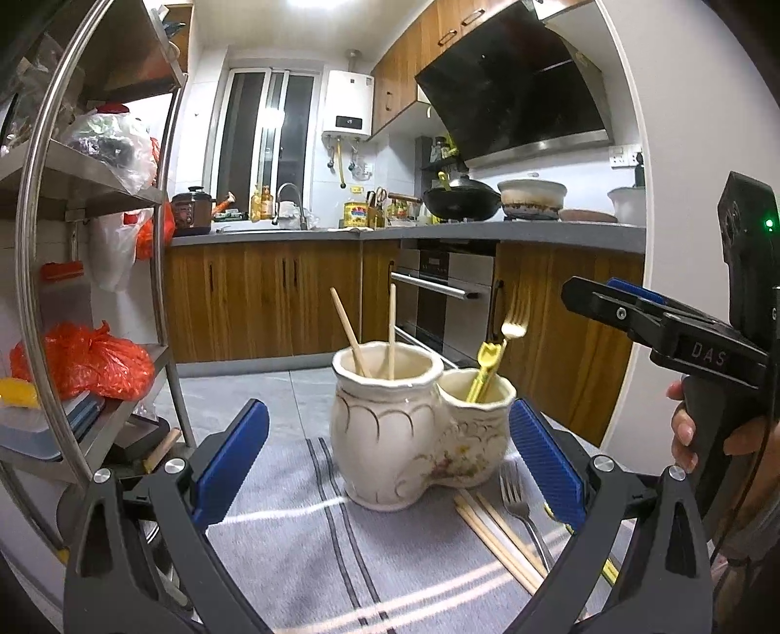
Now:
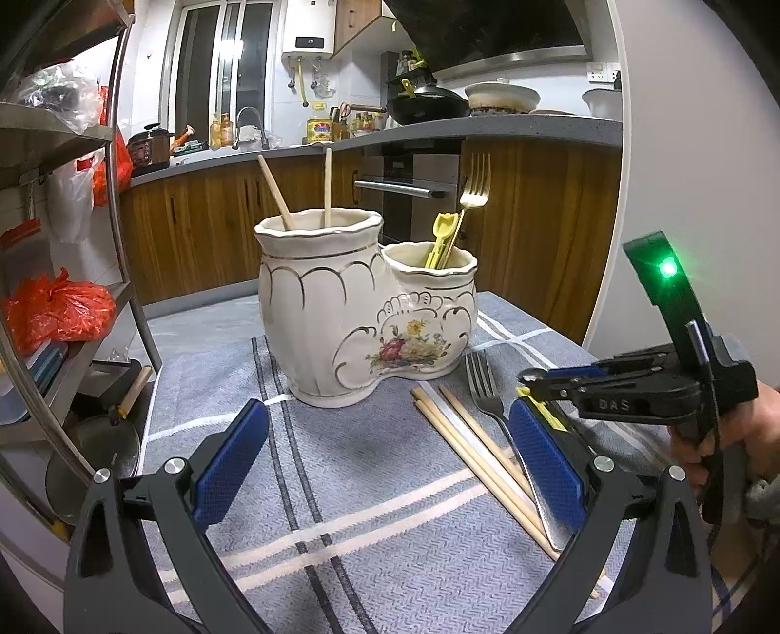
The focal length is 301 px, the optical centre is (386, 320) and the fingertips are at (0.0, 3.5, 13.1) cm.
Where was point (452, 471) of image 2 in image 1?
[486, 564]
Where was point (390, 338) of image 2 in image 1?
[441, 459]
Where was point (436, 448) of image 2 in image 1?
[473, 546]
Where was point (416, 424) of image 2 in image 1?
[456, 526]
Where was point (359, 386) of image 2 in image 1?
[411, 496]
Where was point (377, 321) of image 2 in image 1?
[434, 449]
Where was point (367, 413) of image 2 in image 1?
[415, 517]
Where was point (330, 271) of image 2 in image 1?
[402, 413]
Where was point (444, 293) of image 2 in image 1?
[488, 423]
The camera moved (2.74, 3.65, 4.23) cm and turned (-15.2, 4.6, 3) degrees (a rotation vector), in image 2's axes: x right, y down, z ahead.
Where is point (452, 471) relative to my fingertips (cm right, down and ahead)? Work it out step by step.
In image 1: (486, 564)
Lens distortion: too large to triangulate
Estimated depth ≈ 16.8 cm
Right of the camera ≈ 4.2 cm
Down from the camera ≈ 9.5 cm
From the fingertips = (right, down, depth) - fingertips = (4.2, 9.5, 16.8) - (0.0, 3.5, 13.1) = (4.2, 6.0, 3.7) cm
Between the fingers? no
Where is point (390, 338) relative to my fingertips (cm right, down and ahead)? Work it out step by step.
In image 1: (441, 459)
Lens distortion: too large to triangulate
Estimated depth ≈ 20.6 cm
Right of the camera = (x - centre x) · depth / focal length = (390 - 386) · 20.6 / 301 = 0.3 cm
Down from the camera = (y - centre y) · depth / focal length = (338 - 320) · 20.6 / 301 = 1.2 cm
From the fingertips = (right, down, depth) - fingertips = (0.3, 1.2, 20.6) - (0.0, 3.5, 13.1) = (0.3, -2.3, 7.5) cm
Between the fingers? no
